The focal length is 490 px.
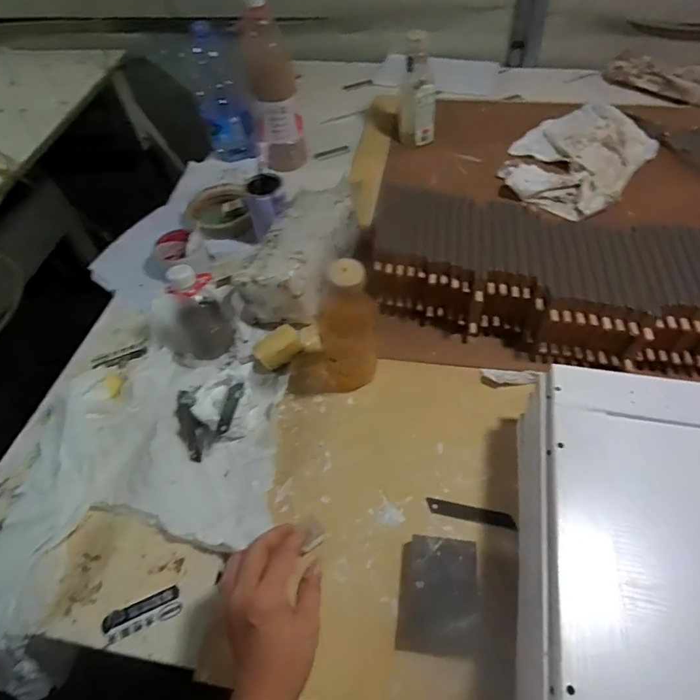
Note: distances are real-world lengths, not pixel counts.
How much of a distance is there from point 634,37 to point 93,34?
4.712 feet

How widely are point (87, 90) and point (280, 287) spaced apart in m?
1.052

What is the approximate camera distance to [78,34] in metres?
1.459

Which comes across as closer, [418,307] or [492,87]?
[418,307]

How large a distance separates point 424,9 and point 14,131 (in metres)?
1.020

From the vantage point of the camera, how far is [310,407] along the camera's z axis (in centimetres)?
66.5

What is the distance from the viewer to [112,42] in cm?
145.0

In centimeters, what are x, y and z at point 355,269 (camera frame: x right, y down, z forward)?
(0.6, -8.3, 51.1)

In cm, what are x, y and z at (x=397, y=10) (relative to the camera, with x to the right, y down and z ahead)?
(12.1, -85.3, 123.0)

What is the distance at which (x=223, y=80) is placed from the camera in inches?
38.45

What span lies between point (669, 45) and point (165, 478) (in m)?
1.501

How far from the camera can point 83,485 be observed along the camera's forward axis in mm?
599

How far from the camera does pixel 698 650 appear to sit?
451 millimetres

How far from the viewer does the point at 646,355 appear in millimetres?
637

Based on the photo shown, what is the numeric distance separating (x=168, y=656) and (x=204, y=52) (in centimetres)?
98.4

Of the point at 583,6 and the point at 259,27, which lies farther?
the point at 583,6

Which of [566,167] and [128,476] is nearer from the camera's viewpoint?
[128,476]

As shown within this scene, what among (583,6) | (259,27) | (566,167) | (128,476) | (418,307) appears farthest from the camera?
(583,6)

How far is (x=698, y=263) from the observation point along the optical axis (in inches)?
24.31

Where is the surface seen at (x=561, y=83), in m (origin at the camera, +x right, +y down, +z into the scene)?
(0.522, -0.656, 1.191)

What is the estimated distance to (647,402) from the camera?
18.63 inches

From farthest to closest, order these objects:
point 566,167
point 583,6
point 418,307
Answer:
1. point 583,6
2. point 566,167
3. point 418,307

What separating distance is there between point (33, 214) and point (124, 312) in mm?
1163
